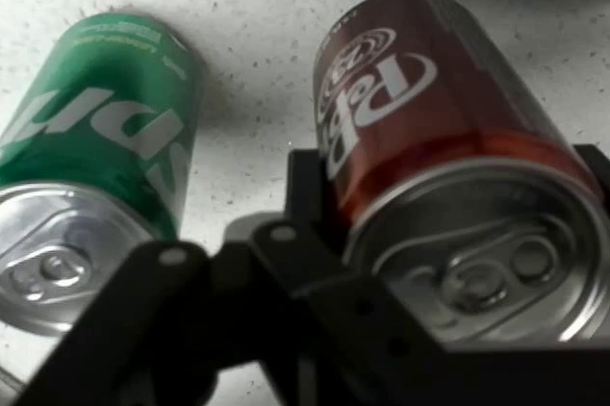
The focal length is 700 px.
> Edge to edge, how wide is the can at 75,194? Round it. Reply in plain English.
Best guess: 5 centimetres.
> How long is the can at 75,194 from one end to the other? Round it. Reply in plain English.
About 11 centimetres, I think.
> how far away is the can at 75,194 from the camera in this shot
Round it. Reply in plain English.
It's roughly 17 centimetres from the lens.
